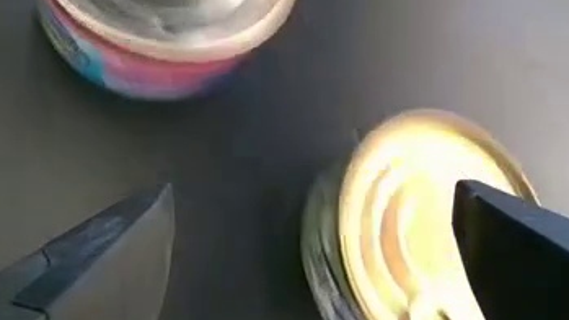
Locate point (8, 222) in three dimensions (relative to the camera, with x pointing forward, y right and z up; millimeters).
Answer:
(156, -81, -18)

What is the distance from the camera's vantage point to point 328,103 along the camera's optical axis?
0.693 ft

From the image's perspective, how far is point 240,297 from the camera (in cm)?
17.7

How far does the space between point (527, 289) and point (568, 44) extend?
24.2 cm

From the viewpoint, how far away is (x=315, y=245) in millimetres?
172

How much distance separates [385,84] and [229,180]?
83 mm

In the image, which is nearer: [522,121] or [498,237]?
[498,237]

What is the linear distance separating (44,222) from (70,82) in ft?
0.153

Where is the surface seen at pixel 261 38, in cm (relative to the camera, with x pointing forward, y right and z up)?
(15.8, -0.7, 3.7)

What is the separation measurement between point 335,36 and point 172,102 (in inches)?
3.06

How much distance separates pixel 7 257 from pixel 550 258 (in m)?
0.141

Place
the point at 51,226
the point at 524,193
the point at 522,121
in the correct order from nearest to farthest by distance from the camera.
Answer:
the point at 51,226, the point at 524,193, the point at 522,121

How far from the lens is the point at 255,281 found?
0.180 metres

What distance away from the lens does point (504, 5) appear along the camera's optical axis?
10.66 inches

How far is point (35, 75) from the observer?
0.170m

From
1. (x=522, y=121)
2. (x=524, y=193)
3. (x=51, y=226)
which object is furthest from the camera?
(x=522, y=121)

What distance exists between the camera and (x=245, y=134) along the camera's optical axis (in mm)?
194

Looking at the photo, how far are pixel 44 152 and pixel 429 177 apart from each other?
4.87 inches

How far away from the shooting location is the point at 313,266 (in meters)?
0.174

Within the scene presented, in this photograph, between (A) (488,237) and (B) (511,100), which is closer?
(A) (488,237)

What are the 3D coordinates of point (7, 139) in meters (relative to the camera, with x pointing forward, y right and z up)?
(0.162, -0.086, 0.006)

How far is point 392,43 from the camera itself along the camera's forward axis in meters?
0.233
